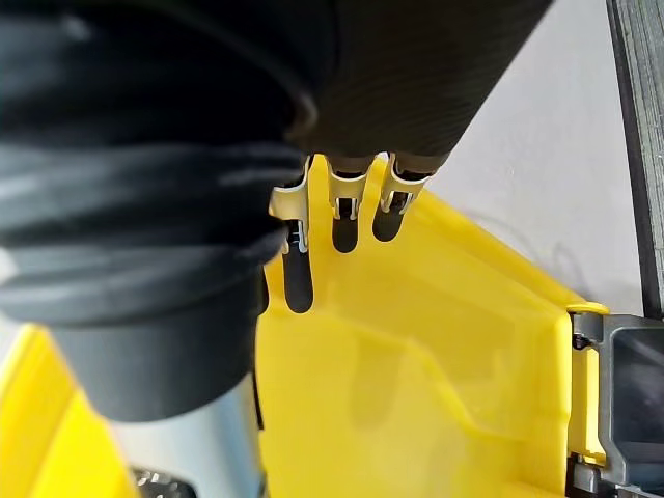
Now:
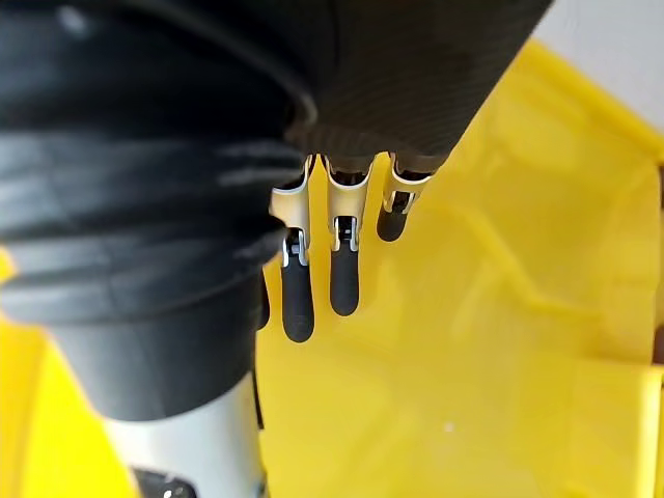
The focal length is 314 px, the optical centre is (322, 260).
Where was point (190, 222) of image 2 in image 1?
on the gripper
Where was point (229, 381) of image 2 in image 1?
on the gripper
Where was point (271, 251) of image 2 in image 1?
on the gripper
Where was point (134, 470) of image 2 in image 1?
on the gripper
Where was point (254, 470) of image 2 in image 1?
on the gripper
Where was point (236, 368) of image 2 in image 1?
on the gripper
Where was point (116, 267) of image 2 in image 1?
on the gripper
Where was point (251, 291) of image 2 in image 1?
on the gripper
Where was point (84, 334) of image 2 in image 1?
on the gripper
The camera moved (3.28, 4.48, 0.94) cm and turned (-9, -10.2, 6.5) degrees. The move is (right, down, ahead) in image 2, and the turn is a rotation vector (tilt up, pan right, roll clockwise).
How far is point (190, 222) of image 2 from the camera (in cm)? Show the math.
In image 1: it moves with the camera, so can't triangulate
Depth by eye ~ 5.2 cm
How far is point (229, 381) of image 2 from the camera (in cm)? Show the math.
In image 1: it moves with the camera, so can't triangulate
Depth by eye ~ 6.6 cm
